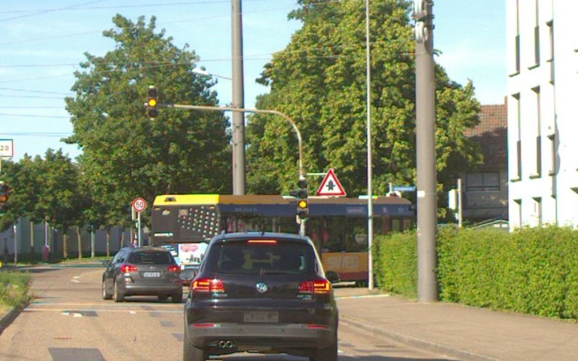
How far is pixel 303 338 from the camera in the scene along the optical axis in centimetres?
2679

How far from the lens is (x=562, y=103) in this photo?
59356 millimetres

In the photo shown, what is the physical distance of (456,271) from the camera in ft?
177

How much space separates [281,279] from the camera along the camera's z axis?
2661 cm

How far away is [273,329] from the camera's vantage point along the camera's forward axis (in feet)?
87.2

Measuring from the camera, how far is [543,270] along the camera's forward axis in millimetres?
43681
